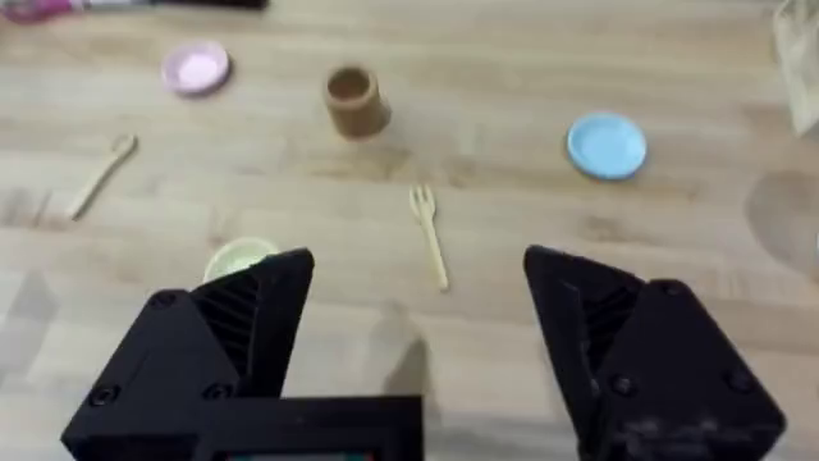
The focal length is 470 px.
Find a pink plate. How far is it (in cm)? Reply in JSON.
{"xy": [196, 68], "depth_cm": 56.7}
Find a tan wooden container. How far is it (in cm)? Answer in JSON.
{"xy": [352, 101], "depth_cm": 46.7}
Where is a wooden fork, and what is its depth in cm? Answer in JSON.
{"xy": [429, 236], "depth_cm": 46.1}
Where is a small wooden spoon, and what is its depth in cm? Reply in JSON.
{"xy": [101, 173], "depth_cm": 51.4}
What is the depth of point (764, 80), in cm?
53.2
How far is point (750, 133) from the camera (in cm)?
50.0
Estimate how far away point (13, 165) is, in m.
0.525
